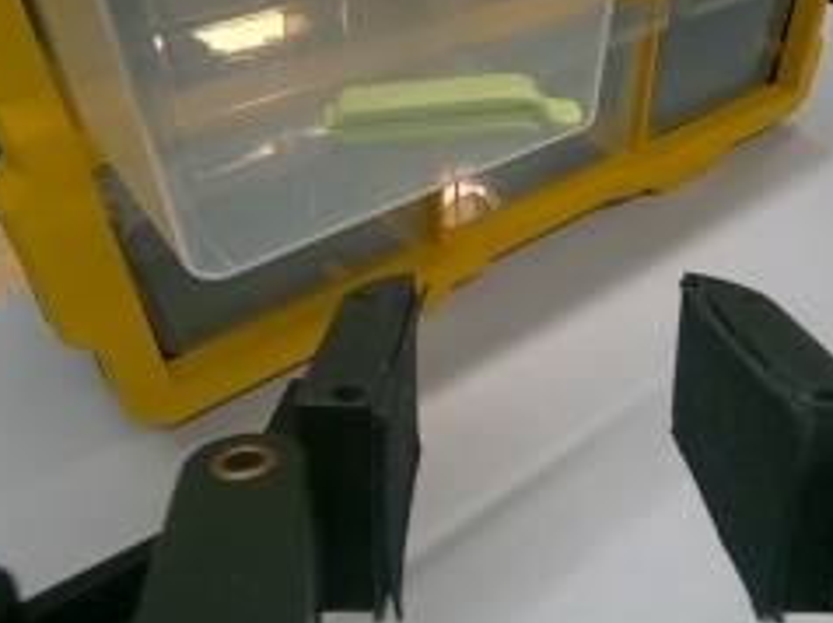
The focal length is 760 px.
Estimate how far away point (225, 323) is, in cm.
28.0
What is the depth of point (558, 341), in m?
0.31
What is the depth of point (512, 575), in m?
0.24
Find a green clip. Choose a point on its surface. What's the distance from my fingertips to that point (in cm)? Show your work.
Where the fingertips would meet: pixel (534, 344), depth ≈ 11.4 cm
Green clip: pixel (470, 103), depth ≈ 18.2 cm
Ahead = object depth - fingertip depth = 18.2 - 11.4 = 6.8 cm
Right of the fingertips ≈ -0.9 cm
Down from the fingertips ≈ -5.3 cm
Straight-line distance = sqrt(ahead^2 + right^2 + down^2) = sqrt(6.8^2 + (-0.9)^2 + (-5.3)^2) = 8.7 cm
